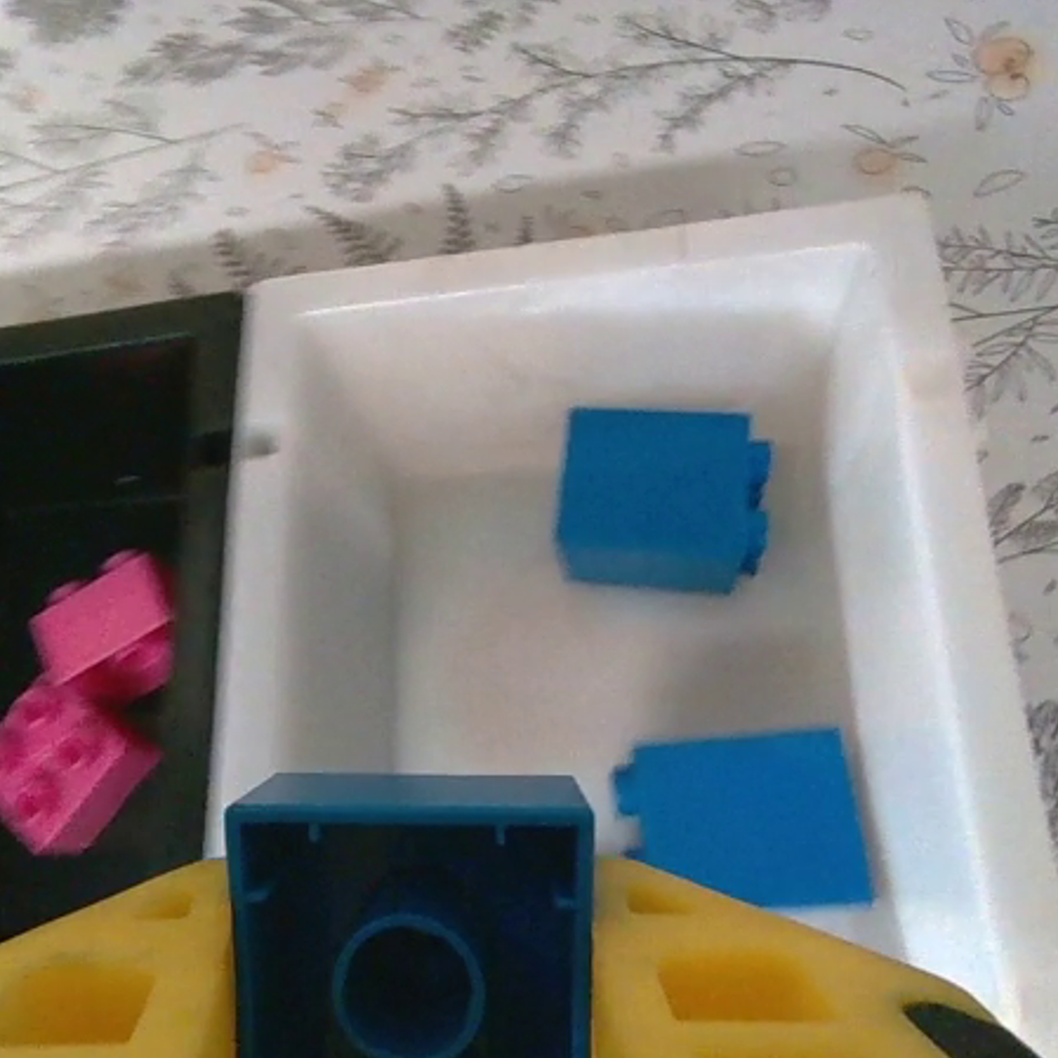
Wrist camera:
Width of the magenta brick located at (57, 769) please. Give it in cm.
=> 3.7 cm
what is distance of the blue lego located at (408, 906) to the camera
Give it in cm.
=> 7.7 cm
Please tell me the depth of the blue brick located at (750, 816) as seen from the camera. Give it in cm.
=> 17.0 cm
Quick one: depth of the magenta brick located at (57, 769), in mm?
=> 222 mm
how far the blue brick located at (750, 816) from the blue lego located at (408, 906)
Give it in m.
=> 0.114 m
